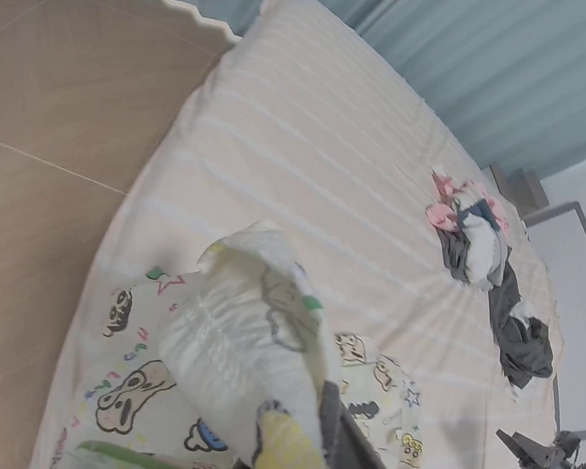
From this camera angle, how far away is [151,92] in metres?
0.819

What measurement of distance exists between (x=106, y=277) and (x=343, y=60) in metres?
0.783

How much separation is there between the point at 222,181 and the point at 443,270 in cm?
51.4

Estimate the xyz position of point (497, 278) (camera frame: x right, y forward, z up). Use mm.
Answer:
(577, 641, -116)

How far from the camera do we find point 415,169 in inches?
26.66

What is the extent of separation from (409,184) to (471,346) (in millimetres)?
417

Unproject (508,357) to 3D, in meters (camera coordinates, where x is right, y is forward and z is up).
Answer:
(0.623, 0.601, -0.348)

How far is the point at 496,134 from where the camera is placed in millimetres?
1408

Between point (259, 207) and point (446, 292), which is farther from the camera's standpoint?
point (446, 292)

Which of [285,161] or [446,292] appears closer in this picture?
[285,161]

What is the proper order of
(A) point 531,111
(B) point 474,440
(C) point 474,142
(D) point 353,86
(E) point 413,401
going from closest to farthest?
(E) point 413,401, (B) point 474,440, (D) point 353,86, (A) point 531,111, (C) point 474,142

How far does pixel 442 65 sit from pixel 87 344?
1.640 metres

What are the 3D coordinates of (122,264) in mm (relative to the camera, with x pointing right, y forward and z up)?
(-168, 242, -27)

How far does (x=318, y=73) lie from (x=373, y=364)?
60.5 cm

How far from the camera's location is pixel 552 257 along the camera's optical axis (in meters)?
1.320

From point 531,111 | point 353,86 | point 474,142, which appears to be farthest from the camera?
point 474,142

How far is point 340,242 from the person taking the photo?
0.399 meters

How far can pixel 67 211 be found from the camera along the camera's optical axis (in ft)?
1.814

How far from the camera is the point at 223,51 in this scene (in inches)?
43.84

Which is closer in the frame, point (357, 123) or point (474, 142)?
point (357, 123)

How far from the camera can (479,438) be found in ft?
1.395

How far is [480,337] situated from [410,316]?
33.9 cm

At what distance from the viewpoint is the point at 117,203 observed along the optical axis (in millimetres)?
633
